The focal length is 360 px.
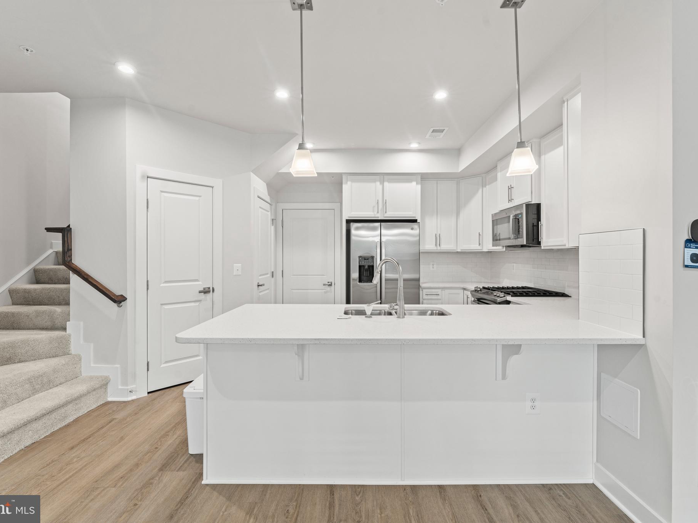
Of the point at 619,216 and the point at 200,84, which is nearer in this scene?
the point at 619,216

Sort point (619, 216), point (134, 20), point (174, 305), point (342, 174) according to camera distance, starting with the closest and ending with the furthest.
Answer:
1. point (619, 216)
2. point (134, 20)
3. point (174, 305)
4. point (342, 174)

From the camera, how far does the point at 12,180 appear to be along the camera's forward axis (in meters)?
3.58

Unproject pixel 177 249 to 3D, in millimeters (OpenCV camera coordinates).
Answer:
(-1631, -113, 3376)

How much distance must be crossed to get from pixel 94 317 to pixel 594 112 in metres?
3.91

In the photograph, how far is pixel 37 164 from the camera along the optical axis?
12.7 ft

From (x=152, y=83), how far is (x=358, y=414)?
9.48 feet

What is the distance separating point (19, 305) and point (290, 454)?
338cm

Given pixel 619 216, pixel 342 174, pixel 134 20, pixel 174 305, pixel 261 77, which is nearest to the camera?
pixel 619 216

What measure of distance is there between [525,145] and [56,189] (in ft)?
16.0

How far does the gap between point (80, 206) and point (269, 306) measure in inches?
76.9

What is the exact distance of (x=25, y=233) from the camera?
375 cm

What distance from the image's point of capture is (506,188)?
144 inches

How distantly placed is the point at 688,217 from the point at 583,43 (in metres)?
1.22

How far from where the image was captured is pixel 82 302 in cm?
307

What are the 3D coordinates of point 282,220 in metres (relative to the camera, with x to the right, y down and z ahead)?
(-0.98, -0.61, 5.27)

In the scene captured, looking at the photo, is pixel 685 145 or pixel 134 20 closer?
pixel 685 145

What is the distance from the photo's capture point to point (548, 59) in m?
2.40

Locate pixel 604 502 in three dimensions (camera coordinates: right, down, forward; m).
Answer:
(1.24, 1.17, 1.73)

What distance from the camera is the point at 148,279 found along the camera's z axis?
316cm

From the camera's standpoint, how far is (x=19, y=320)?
10.4 feet

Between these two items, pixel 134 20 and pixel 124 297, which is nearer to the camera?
pixel 134 20

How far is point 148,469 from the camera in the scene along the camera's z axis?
79.7 inches
